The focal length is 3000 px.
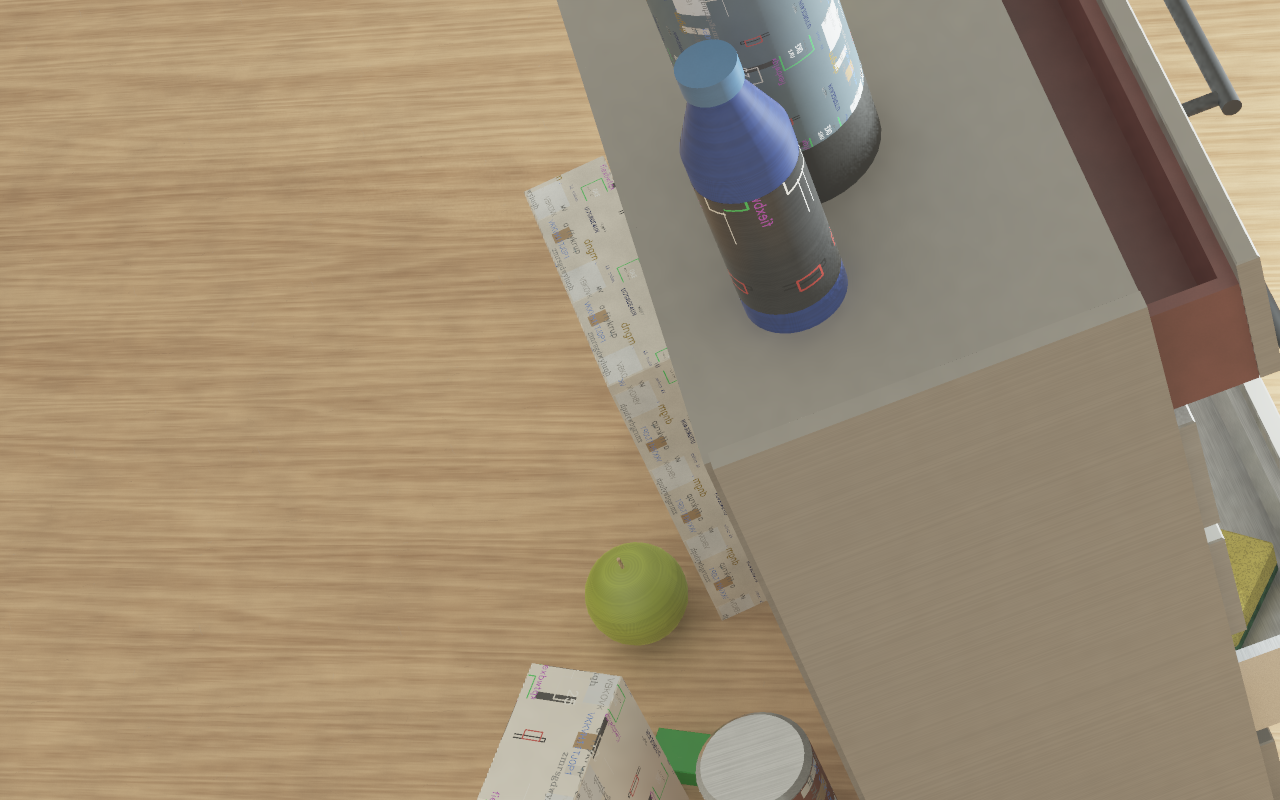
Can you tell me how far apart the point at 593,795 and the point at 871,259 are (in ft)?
1.556

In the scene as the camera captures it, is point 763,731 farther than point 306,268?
No

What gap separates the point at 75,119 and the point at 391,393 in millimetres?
481

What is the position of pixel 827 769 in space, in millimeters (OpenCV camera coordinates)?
(122, 240, 1945)

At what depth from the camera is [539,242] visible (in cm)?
230.9

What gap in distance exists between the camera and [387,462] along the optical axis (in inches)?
87.28

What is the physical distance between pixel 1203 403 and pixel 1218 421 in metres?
0.018

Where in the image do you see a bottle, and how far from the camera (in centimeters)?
[757, 194], 139.0 centimeters

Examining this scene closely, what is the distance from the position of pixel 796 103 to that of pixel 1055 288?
15.5cm

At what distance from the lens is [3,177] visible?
253.8cm

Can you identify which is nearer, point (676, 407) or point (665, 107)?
point (665, 107)

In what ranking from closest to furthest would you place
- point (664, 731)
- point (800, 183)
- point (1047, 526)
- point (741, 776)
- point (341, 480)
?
point (800, 183) < point (1047, 526) < point (741, 776) < point (664, 731) < point (341, 480)

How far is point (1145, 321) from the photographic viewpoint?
142.0cm

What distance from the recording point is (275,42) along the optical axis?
2542mm

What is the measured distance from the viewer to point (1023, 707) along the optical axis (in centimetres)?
163.5

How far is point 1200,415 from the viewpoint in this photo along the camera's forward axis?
1.882 m

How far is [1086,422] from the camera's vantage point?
1.466 m

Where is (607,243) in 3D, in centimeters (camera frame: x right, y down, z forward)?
(-2.1, -10.0, 191.4)
